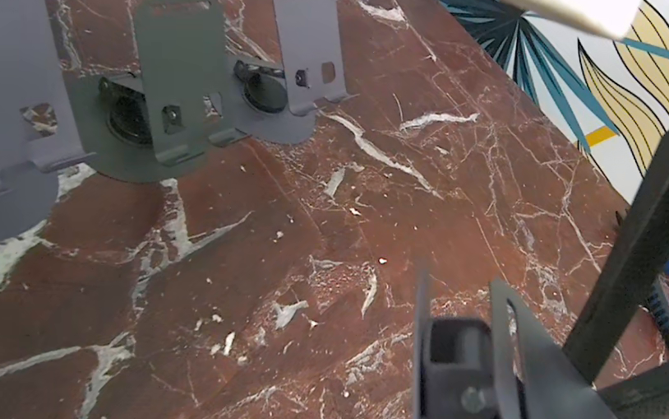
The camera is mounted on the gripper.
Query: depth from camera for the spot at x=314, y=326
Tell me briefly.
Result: Maybe 33.6 centimeters.
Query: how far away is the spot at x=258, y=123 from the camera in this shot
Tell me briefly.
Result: 41.3 centimeters from the camera.
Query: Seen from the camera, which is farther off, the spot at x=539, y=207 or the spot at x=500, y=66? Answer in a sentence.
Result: I think the spot at x=500, y=66.
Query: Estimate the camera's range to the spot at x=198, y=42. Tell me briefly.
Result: Approximately 32.2 centimeters.
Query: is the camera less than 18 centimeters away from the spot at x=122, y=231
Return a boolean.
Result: false
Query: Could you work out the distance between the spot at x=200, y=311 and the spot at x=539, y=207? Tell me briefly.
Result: Just about 34.6 centimeters.
